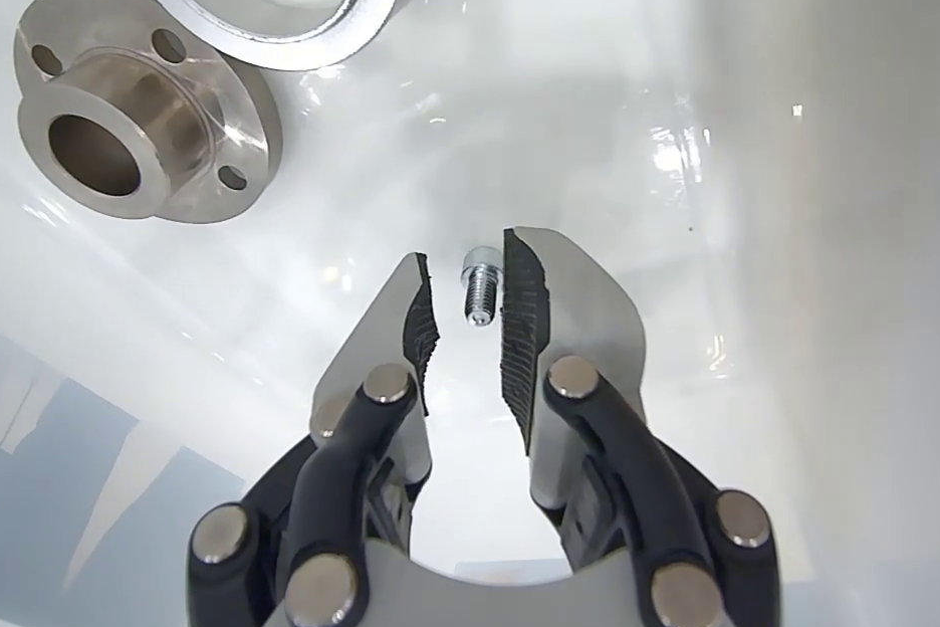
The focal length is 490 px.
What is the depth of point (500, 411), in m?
0.199
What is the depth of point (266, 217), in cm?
13.7
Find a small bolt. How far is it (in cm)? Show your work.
Location: (479, 291)
Endpoints: (474, 324), (485, 246)
Size in pixels = √((485 − 474)² + (324 − 246)²) = 79 px
Actual size ≈ 2.3 cm
Depth = focal length × actual size / size in pixels = 490 × 2.3 / 79 = 14.3 cm
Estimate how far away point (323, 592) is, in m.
0.055
